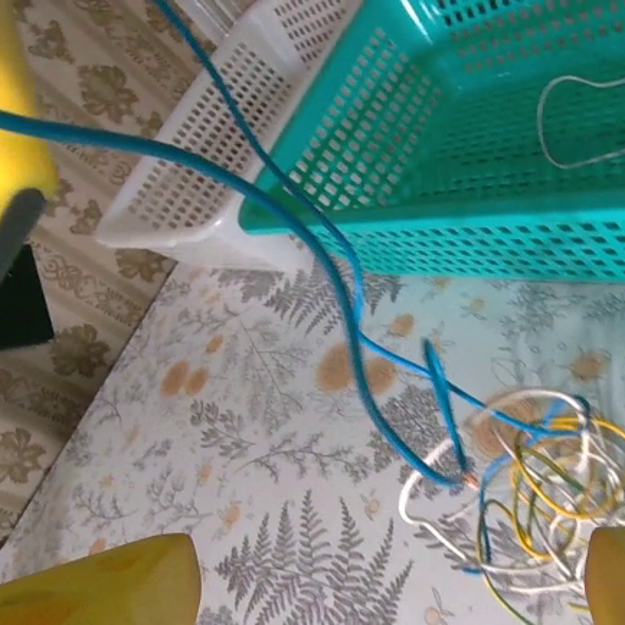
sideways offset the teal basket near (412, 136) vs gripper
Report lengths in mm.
Should be 24mm right.
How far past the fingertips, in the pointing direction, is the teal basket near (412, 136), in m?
Looks like 0.426m.
